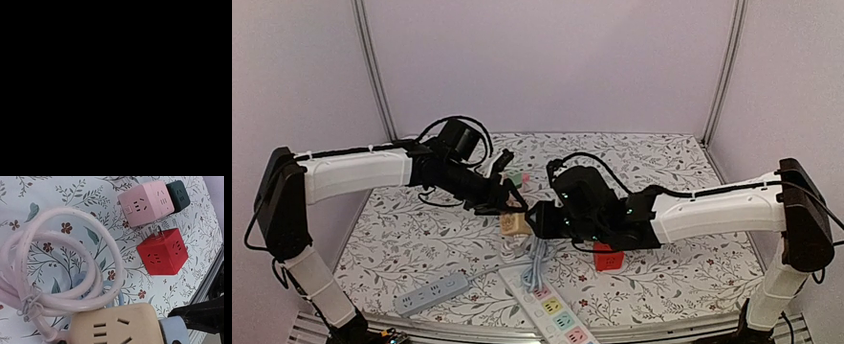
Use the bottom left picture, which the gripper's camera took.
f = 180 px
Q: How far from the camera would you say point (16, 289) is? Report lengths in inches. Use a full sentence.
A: The depth of point (16, 289) is 3.7 inches.
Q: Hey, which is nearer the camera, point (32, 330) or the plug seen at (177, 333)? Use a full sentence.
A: Between point (32, 330) and the plug seen at (177, 333), the lens is nearest to the plug seen at (177, 333).
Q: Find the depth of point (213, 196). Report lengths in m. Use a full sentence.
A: The camera sees point (213, 196) at a depth of 0.573 metres.
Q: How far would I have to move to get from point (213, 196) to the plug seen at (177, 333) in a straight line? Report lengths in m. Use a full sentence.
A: The distance of point (213, 196) from the plug seen at (177, 333) is about 0.655 metres.
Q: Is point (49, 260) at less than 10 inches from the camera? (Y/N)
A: Y
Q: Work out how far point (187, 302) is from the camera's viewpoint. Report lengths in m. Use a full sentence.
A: Point (187, 302) is at a depth of 0.393 metres.
